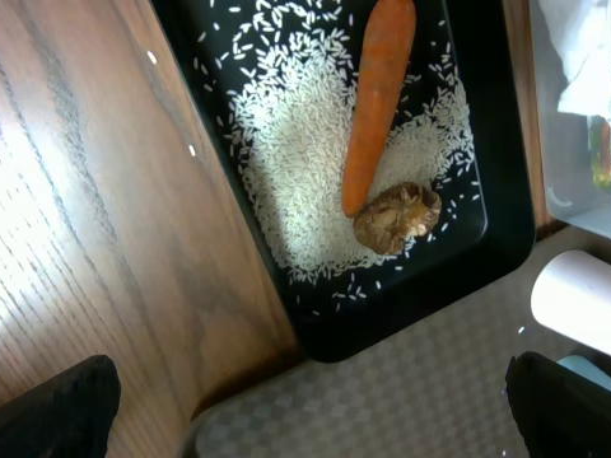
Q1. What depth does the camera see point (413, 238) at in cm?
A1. 31.0

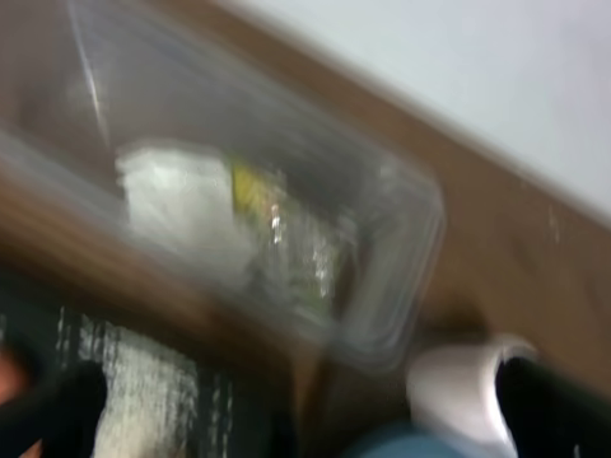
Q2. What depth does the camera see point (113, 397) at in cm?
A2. 27.3

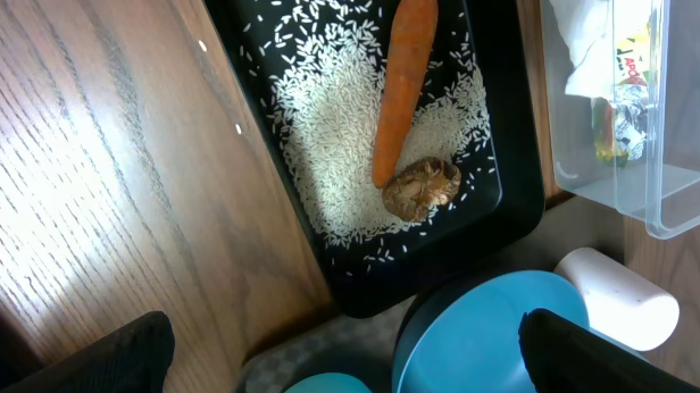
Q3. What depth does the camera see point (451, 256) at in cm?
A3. 31.5

